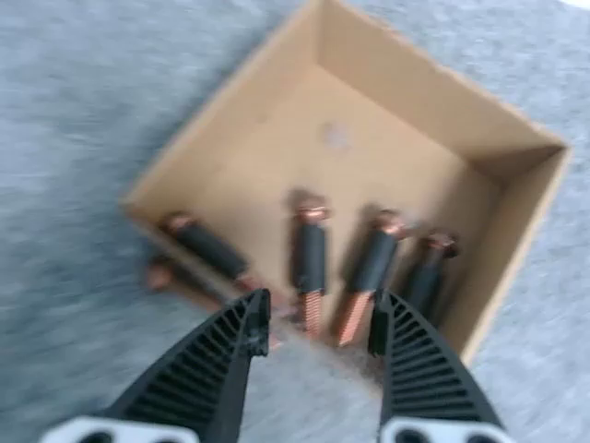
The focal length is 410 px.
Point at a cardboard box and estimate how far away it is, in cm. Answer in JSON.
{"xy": [338, 111], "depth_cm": 25.3}
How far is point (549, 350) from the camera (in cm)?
22.4
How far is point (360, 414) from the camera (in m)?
0.202
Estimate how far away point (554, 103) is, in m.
0.281
